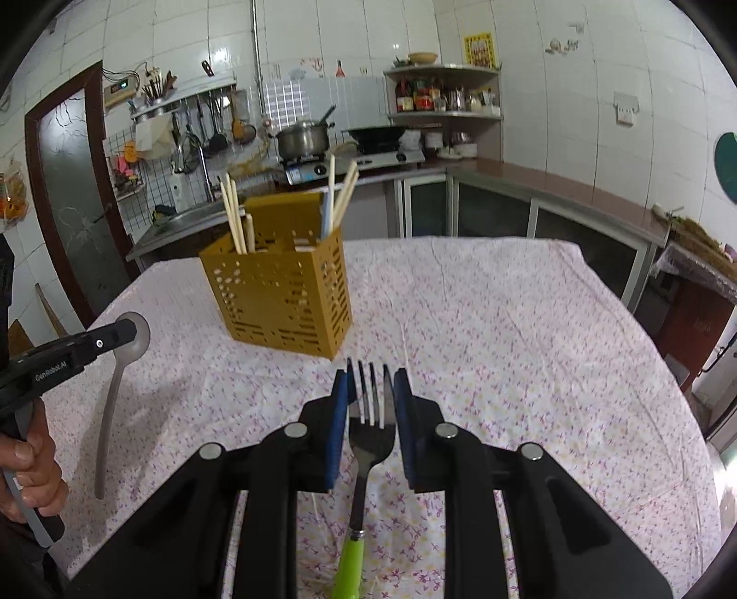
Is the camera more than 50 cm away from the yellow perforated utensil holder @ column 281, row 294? no
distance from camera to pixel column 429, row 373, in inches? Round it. Maybe 11 in.
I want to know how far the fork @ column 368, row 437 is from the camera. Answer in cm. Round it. That's 11 cm.
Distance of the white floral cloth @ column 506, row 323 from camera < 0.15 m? no
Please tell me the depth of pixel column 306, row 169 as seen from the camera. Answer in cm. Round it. Estimated at 107 cm.
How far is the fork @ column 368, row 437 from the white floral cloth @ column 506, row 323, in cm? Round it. Straight line: 28 cm.
